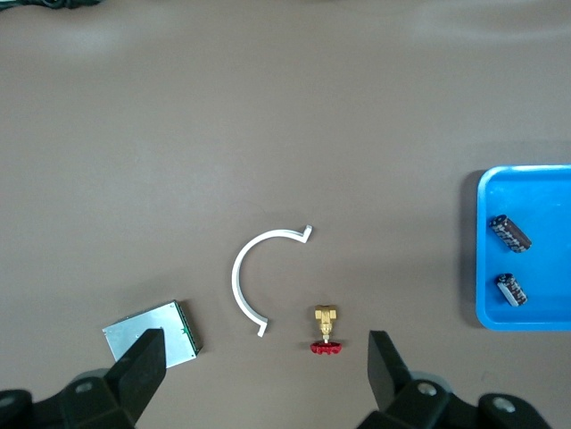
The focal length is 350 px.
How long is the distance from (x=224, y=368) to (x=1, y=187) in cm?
49.6

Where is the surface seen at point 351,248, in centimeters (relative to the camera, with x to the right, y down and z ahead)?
(10.7, 5.1, 58.1)

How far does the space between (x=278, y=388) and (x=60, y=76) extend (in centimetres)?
64.9

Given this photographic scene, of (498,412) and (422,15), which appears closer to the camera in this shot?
(498,412)

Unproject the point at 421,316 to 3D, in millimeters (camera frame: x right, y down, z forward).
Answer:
(226, 167, 583)

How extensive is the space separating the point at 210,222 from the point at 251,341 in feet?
0.71

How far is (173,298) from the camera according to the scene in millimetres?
594

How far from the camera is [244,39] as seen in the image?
0.57 m

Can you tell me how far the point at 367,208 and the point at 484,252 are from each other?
194mm

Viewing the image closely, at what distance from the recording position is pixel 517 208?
56.7cm

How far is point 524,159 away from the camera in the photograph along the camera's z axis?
564mm

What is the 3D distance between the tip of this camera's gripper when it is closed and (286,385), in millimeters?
489

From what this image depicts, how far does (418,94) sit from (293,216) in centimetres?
28.7

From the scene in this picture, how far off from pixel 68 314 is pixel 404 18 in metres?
0.76

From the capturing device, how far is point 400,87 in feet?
1.85

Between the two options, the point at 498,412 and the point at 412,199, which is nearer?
the point at 498,412

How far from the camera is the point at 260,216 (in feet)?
1.91

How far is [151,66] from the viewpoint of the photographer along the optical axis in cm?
57.4

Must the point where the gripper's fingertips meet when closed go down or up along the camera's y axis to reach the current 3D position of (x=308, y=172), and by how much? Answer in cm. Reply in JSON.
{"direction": "up", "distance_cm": 13.8}

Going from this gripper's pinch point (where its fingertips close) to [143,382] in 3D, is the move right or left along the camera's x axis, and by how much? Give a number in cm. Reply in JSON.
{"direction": "left", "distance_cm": 4.4}

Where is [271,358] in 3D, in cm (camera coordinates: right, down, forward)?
(-2.9, 24.2, 59.5)

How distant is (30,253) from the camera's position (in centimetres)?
59.6

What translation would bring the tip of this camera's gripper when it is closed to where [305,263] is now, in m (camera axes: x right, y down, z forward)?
(0.039, 0.013, 0.420)

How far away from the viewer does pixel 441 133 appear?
56.6 centimetres
